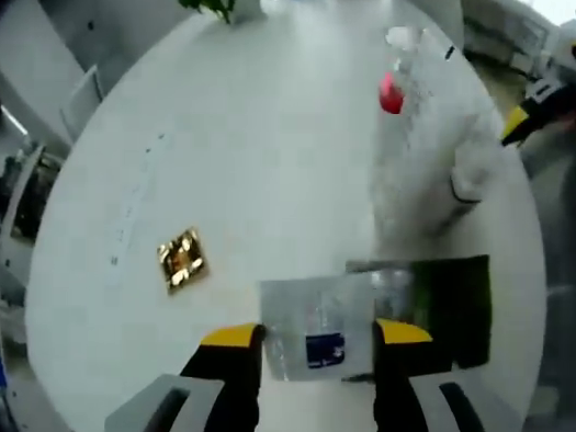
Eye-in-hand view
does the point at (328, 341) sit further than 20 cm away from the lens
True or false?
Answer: false
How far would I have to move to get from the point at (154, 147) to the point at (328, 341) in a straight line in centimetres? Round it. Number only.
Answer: 42
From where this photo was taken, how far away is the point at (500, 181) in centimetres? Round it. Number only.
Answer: 20
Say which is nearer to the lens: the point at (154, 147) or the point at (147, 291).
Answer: point at (147, 291)
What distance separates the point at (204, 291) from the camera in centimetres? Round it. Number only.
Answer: 24
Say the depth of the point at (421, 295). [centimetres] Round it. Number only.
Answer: 18
